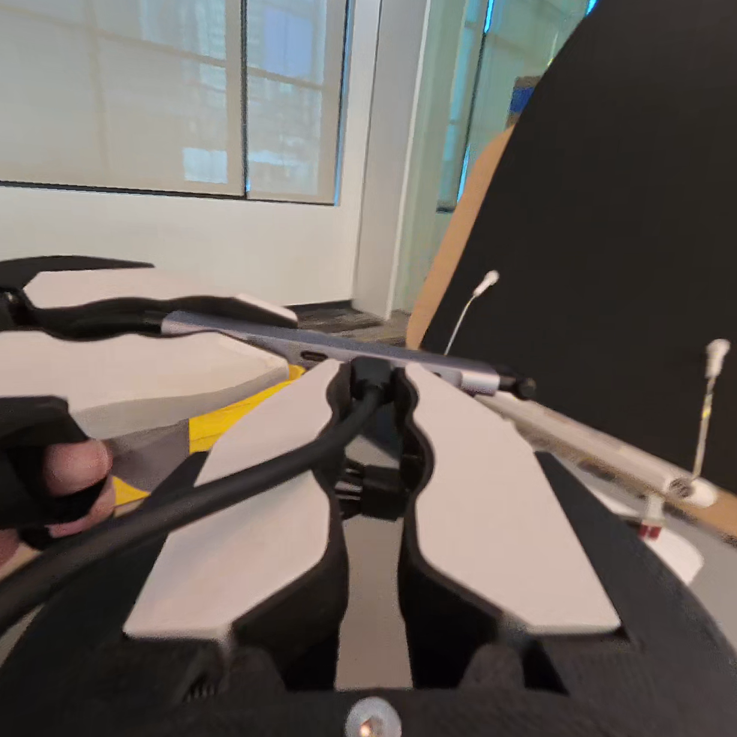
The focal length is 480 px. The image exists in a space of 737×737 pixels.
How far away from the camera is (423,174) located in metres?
3.613

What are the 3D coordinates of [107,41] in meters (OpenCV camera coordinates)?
(-1.258, -1.565, 2.453)

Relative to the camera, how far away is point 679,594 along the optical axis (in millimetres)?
65

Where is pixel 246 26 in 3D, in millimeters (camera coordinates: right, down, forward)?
(-680, -1906, 2846)

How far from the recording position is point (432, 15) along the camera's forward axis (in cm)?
328.1

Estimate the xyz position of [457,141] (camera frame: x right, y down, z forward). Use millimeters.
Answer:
(776, -1930, 4261)

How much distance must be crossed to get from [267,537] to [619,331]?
1.083 ft

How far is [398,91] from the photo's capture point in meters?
3.254

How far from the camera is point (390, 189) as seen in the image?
345.1 centimetres

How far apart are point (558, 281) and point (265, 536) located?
0.353 metres

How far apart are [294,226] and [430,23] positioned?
1585 mm

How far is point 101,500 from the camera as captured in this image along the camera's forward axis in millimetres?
177

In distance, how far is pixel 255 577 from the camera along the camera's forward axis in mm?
69

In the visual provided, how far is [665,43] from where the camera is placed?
383 mm

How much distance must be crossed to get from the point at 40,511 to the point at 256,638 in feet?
0.357

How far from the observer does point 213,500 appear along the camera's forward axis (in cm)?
7.8
